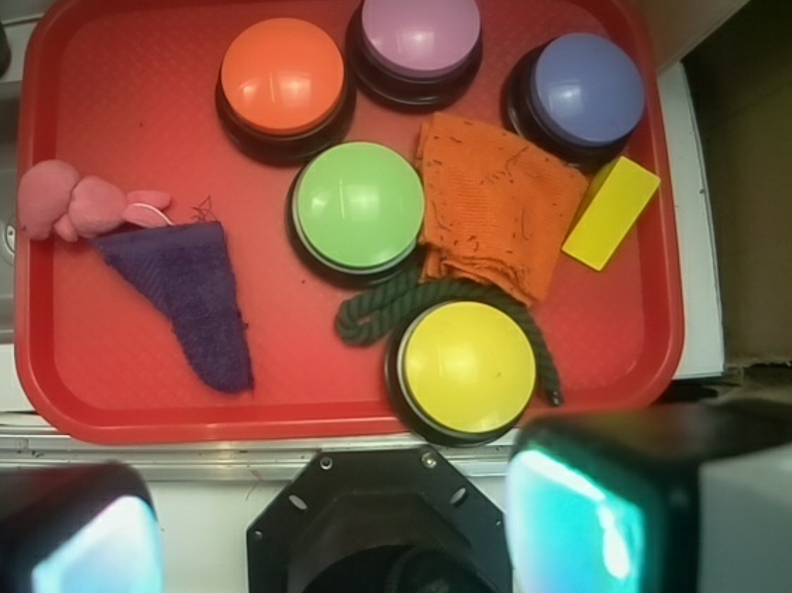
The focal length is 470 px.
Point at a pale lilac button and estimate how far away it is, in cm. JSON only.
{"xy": [420, 27], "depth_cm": 26.9}
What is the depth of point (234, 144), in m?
0.295
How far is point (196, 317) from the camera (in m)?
0.276
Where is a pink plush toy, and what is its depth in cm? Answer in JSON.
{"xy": [76, 200], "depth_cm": 26.2}
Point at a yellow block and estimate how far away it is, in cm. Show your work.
Location: (613, 213)
Edges: (576, 259), (638, 165)
Span in pixels = sqrt((638 - 576)^2 + (259 - 165)^2) = 113 px
Real span ≈ 7.2 cm
Distance from the camera = focal length * real span / span in pixels = 470 * 7.2 / 113 = 29.9 cm
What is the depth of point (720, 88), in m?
0.296
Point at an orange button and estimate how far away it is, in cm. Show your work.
Location: (283, 75)
Edges: (219, 80), (344, 80)
Span in pixels = 344 - 219 = 125 px
Real span ≈ 7.3 cm
Distance from the camera = focal length * real span / span in pixels = 470 * 7.3 / 125 = 27.4 cm
